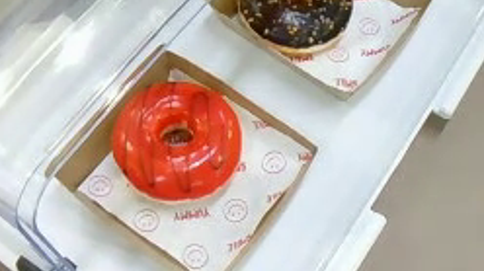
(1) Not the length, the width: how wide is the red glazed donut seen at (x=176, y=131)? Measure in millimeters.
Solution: About 91 millimeters
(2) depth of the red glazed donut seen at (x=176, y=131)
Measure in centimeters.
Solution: About 49.6 centimeters
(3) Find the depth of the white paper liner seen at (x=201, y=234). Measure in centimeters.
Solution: About 48.4 centimeters
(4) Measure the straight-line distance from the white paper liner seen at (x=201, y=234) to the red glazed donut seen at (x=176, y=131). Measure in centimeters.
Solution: About 7.6 centimeters
